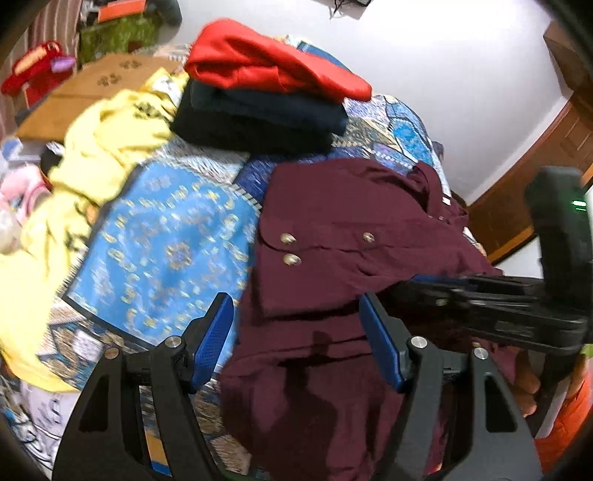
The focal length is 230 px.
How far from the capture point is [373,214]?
26.1 cm

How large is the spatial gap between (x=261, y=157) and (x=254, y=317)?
0.246m

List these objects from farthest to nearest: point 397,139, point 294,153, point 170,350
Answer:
1. point 397,139
2. point 294,153
3. point 170,350

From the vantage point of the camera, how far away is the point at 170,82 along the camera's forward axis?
0.279m

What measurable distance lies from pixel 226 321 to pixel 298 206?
178 mm

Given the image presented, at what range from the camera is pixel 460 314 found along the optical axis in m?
0.109

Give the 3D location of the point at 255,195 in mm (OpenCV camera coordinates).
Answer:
(-51, -57, 280)

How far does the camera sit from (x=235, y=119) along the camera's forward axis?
0.893ft

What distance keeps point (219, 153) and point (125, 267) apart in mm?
210

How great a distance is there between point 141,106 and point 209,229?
228 mm

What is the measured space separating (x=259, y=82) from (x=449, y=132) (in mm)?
1845

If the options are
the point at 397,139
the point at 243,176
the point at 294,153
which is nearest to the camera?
the point at 243,176

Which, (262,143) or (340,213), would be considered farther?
(262,143)

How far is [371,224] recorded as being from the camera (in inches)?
9.59

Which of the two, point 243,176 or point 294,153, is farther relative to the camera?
point 294,153

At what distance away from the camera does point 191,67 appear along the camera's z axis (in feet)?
0.549

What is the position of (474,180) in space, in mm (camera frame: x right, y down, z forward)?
(1773, -593, 1700)

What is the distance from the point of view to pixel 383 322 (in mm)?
85

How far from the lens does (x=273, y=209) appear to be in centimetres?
25.4

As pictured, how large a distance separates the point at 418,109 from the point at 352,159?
1.516m

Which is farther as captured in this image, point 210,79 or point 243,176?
point 243,176

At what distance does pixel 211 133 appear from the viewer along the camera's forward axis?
28.2 centimetres

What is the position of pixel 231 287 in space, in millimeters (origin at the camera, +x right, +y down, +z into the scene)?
(-67, 49, 227)
